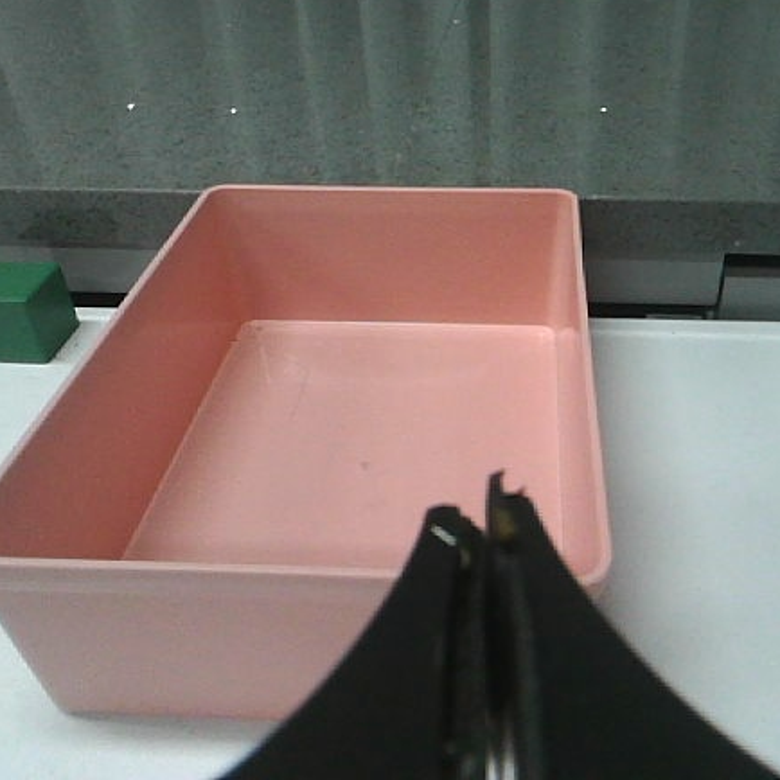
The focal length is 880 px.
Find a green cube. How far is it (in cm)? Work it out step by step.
Pixel: (17, 311)
Edge pixels: (17, 263), (17, 362)
Size in the image = 362 - 263 = 99 px
Physical size ≈ 6.6 cm
Depth = focal length · physical size / size in the image = 880 · 6.6 / 99 = 58.7 cm
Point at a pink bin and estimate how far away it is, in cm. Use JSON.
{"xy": [324, 362], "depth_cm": 57.8}
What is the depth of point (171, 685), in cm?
35.6
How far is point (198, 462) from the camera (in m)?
0.497
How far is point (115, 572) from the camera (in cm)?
31.1
